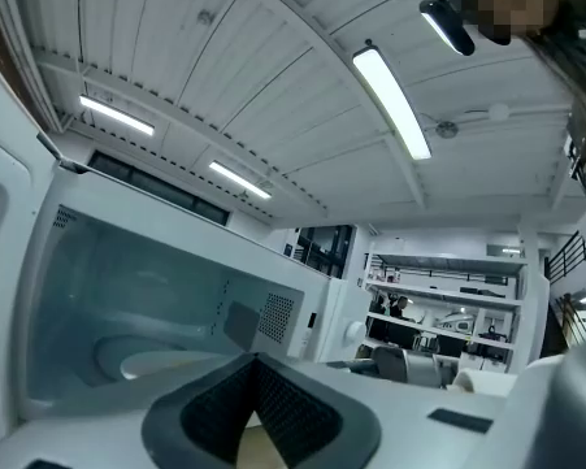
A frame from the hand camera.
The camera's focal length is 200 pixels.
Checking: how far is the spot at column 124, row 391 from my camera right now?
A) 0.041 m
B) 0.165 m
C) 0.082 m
A) 0.041 m
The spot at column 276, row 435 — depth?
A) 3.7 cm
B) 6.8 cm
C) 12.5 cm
B) 6.8 cm
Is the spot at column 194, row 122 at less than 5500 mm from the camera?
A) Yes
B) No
A) Yes
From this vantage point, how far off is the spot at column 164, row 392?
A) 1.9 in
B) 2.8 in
A) 1.9 in
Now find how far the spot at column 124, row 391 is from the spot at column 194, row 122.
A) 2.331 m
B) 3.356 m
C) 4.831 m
B) 3.356 m
